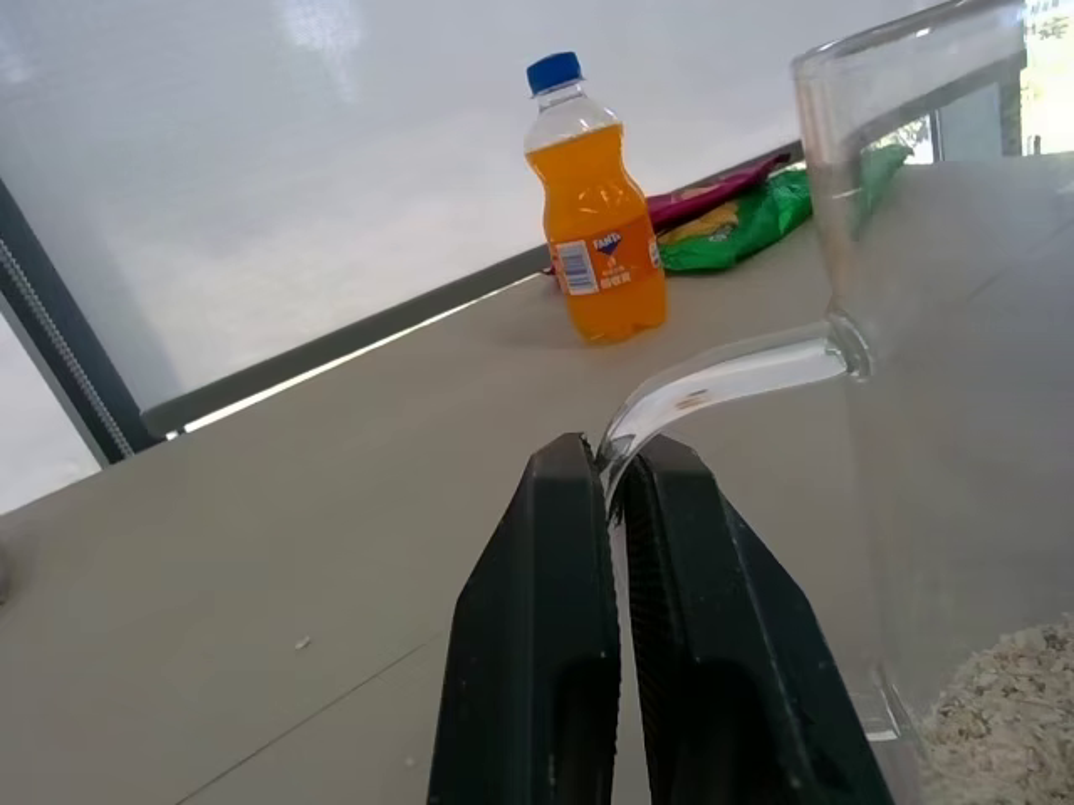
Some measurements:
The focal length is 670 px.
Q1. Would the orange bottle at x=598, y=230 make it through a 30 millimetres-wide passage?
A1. No

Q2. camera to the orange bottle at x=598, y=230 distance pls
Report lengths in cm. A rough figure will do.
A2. 37 centimetres

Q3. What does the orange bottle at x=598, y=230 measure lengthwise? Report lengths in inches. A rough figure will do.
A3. 6 inches

